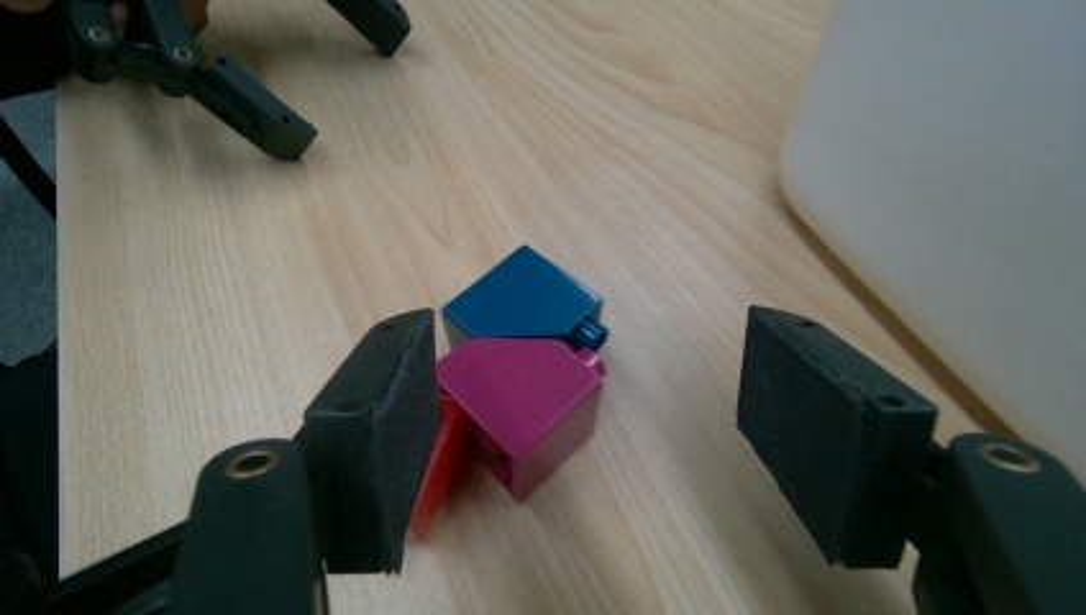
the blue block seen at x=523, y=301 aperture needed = 35mm
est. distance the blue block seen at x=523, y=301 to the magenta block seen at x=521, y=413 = 32mm
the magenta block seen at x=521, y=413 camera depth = 125mm
